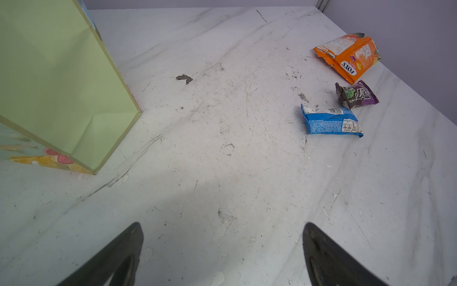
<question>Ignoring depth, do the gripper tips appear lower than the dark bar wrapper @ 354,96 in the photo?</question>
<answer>yes</answer>
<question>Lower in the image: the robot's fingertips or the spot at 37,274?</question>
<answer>the spot at 37,274</answer>
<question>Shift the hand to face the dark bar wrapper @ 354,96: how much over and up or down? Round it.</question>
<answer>right by 0.27 m, up by 0.02 m</answer>
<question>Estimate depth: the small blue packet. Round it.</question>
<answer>0.30 m</answer>
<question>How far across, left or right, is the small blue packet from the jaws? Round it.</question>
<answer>right by 0.21 m</answer>
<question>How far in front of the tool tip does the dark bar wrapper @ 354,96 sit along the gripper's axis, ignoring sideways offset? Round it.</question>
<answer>0.26 m</answer>
